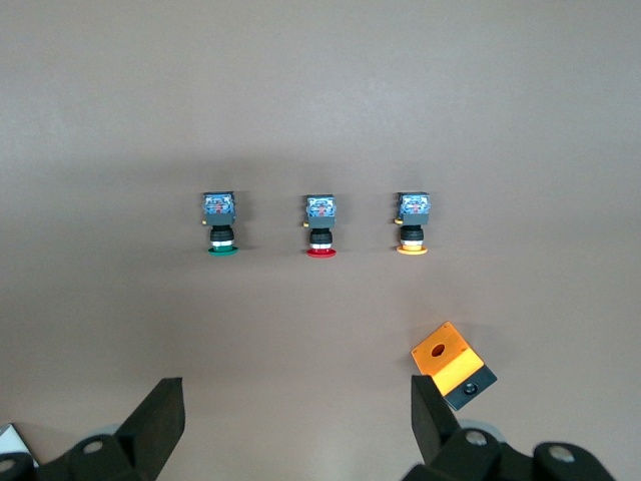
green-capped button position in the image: (219, 225)
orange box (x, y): (453, 363)
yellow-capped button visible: yep
